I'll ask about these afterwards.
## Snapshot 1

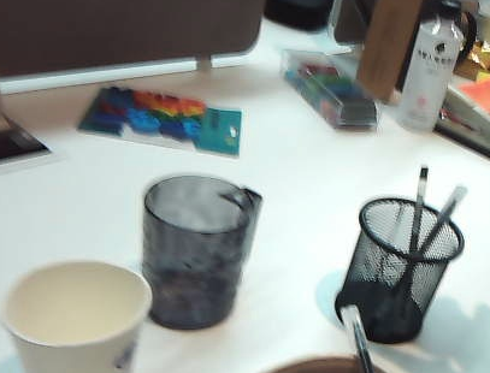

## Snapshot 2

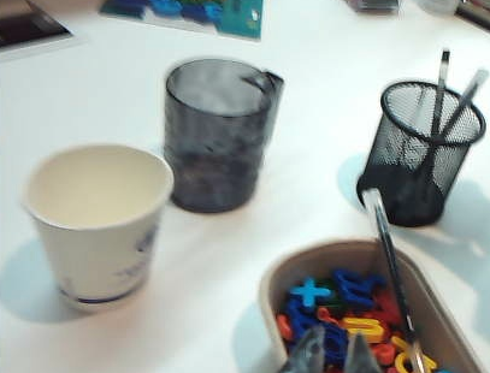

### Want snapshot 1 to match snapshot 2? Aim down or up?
down

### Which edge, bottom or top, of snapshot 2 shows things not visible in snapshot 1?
bottom

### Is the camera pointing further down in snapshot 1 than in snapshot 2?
no

